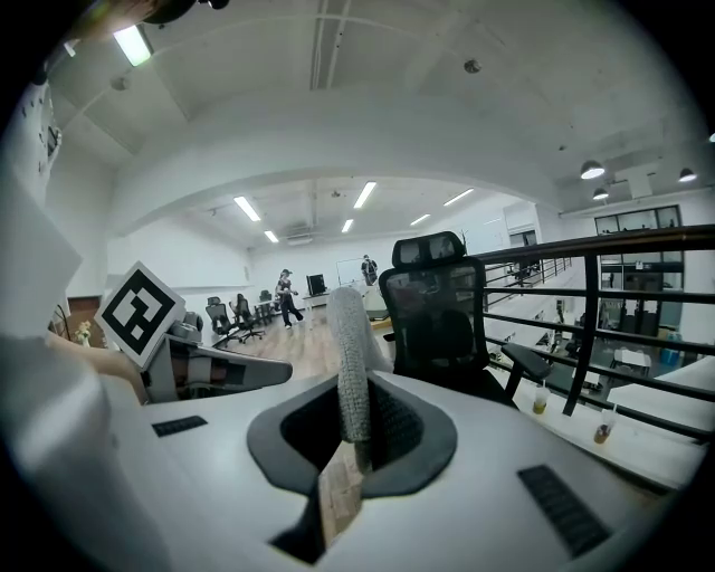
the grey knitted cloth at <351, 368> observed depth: 9 cm
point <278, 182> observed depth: 149 cm
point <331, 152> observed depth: 140 cm
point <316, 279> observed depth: 384 cm
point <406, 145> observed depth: 155 cm
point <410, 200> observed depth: 446 cm
